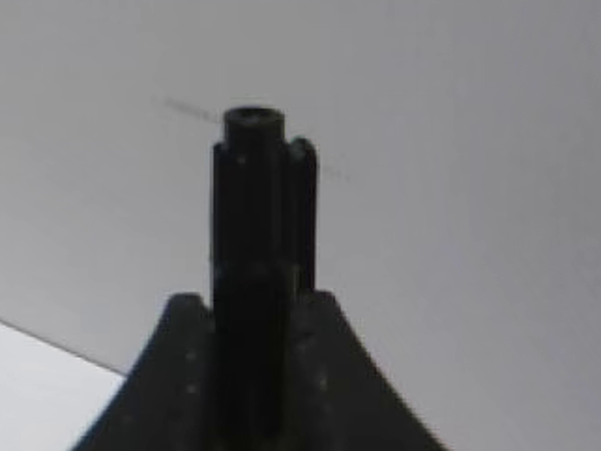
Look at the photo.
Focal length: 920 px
what's the real distance the black pen at 249,326 to the spot at pixel 150,249
Report lengths in millimeters. Return JSON.
=> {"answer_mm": 260}
From this vantage point, how far off is the black pen at 249,326 (millimeters)? Return JSON.
=> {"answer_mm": 112}
Would you say the spot at pixel 176,160 lies more than 540 millimetres from where the camera is? Return JSON.
=> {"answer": false}
What's the distance from my viewpoint to the spot at pixel 322,438 (millimeters)? Return JSON.
=> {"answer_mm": 87}
which one closer to camera, the spot at pixel 38,216 or the spot at pixel 337,330? Return JSON.
=> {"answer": "spot at pixel 337,330"}
what depth is the spot at pixel 272,365 at
Report lengths in millimeters. Return JSON.
=> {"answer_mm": 114}
